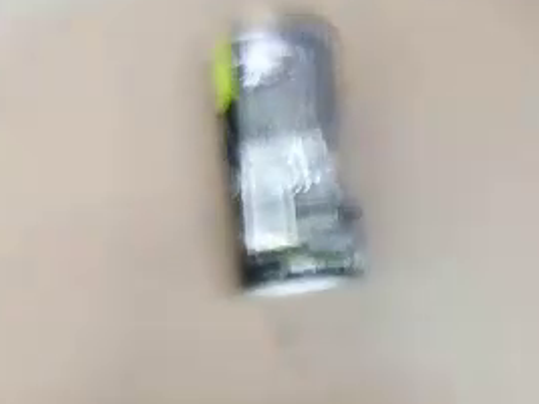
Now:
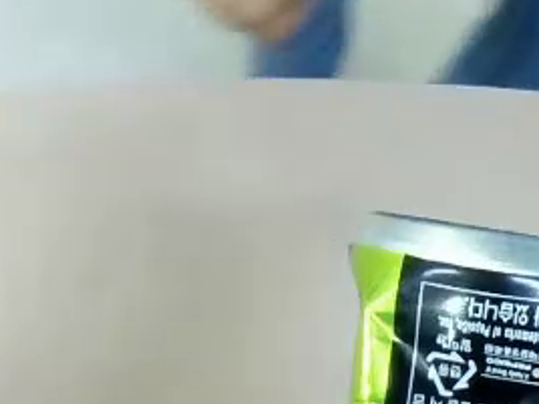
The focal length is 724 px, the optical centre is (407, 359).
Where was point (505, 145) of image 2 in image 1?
out of view
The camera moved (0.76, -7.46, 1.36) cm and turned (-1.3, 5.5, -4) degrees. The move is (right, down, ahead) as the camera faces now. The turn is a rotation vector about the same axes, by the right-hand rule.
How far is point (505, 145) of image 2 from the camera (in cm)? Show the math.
In image 1: out of view, so can't triangulate
Estimated depth ≈ 27.8 cm
